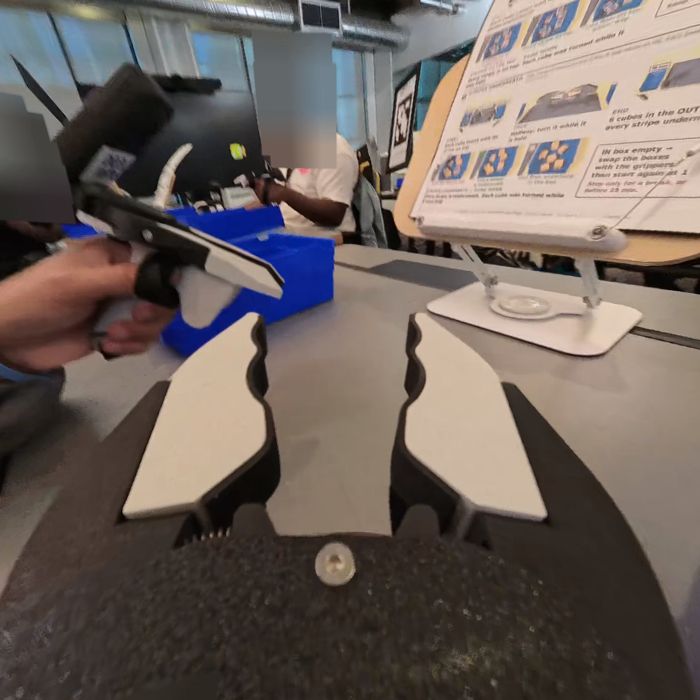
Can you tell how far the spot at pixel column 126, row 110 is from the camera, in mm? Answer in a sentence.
The spot at pixel column 126, row 110 lies at roughly 199 millimeters from the camera.

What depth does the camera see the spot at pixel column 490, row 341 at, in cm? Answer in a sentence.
The spot at pixel column 490, row 341 is at a depth of 39.5 centimeters.

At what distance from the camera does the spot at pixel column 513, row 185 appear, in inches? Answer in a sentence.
The spot at pixel column 513, row 185 has a depth from the camera of 13.4 inches.

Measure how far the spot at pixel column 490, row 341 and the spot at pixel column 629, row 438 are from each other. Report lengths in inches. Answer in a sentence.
In the real scene, the spot at pixel column 490, row 341 and the spot at pixel column 629, row 438 are separated by 6.6 inches, point to point.

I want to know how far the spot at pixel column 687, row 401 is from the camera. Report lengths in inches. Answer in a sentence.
Looking through the camera, the spot at pixel column 687, row 401 is about 11.0 inches away.

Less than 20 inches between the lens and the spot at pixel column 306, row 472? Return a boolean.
true

